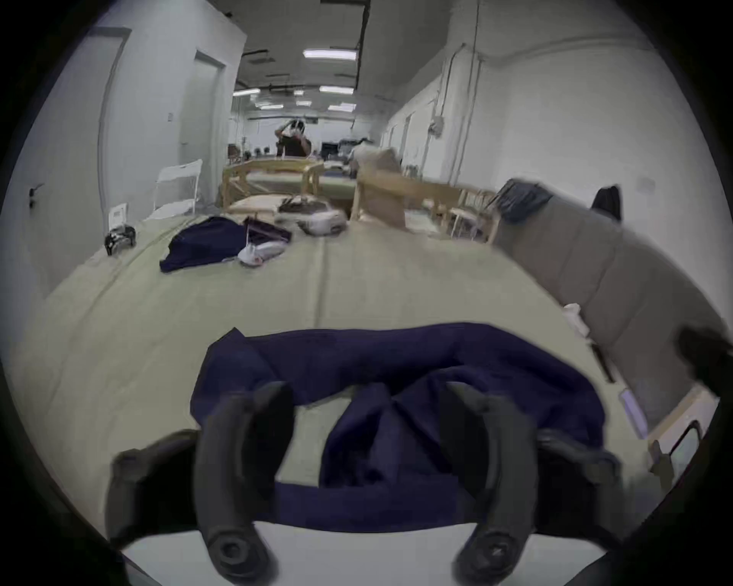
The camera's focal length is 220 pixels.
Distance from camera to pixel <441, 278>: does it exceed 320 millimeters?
Yep
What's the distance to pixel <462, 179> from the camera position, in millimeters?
3053 millimeters
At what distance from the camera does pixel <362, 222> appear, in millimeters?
825 millimeters
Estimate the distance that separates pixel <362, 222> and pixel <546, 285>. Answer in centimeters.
76.9 centimeters
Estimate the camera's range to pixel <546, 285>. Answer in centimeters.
64.5 centimeters
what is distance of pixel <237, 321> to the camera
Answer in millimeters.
304 millimeters
